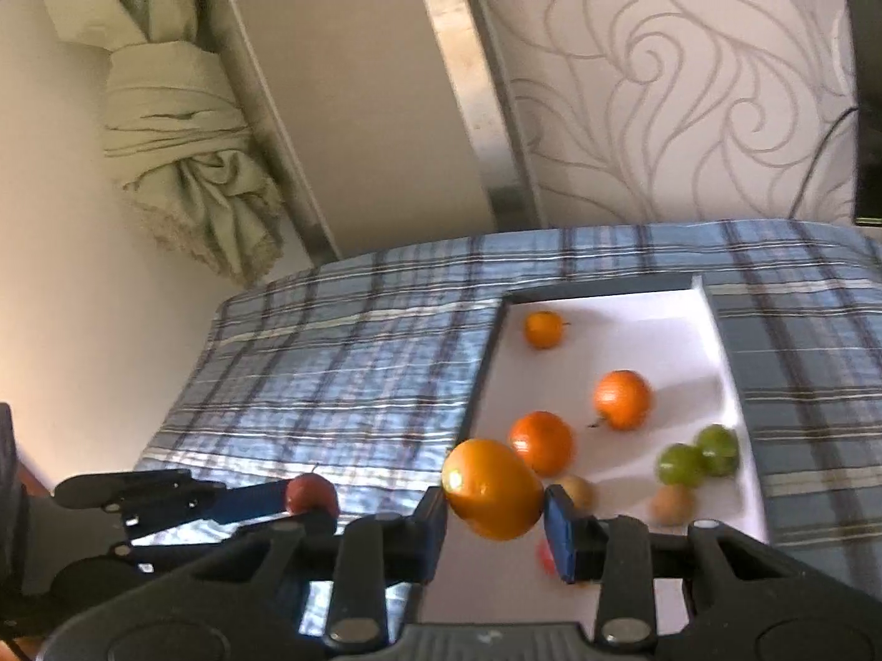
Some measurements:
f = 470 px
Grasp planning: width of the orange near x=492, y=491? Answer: 3.4 centimeters
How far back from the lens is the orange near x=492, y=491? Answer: 13.3 centimeters
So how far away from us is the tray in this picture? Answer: 37.8 centimeters
